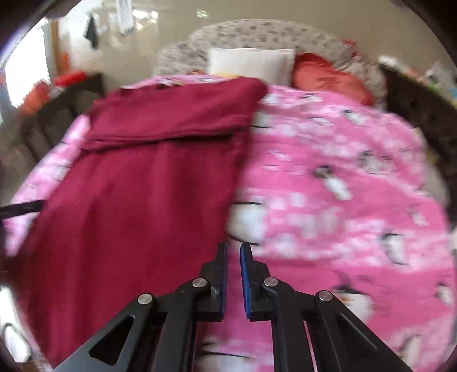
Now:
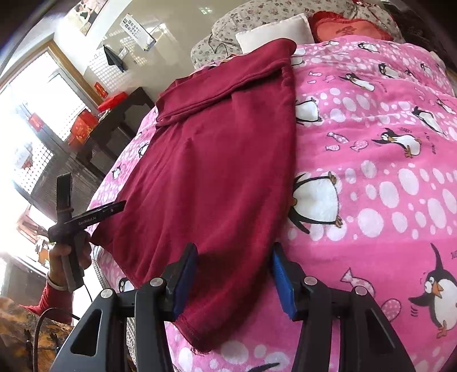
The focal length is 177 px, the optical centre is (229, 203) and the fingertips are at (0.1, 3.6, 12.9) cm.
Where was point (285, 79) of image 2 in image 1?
[236, 151]
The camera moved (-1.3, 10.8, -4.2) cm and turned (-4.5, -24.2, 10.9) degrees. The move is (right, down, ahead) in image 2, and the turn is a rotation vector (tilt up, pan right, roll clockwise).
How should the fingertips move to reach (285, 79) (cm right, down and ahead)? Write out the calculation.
Match in image 1: (236, 151)
Lens distortion: too large to triangulate
Depth by eye ≈ 20.6 cm
Right of the camera ≈ 8.2 cm
Down from the camera ≈ -18.4 cm
From the fingertips = (right, down, depth) − fingertips = (8.2, -18.4, 20.6) − (0.1, 3.6, 12.9) = (8.1, -22.0, 7.7) cm
Would closing now pinch that exact spot? no
